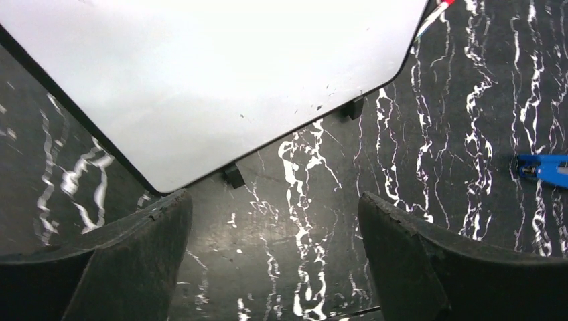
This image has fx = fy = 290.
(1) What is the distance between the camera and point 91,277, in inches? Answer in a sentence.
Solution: The z-distance from the camera to point 91,277 is 2.7 inches.
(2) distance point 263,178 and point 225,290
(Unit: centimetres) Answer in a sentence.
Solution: The segment joining point 263,178 and point 225,290 has a length of 12.8 centimetres.
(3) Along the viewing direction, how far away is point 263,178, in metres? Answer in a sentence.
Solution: Point 263,178 lies at roughly 0.324 metres from the camera.
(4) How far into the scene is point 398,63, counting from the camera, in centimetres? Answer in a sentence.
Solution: Point 398,63 is at a depth of 31.7 centimetres.
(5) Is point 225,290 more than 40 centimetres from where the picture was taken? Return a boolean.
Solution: false
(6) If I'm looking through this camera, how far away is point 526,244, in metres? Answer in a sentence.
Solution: The z-distance from the camera to point 526,244 is 0.442 metres.
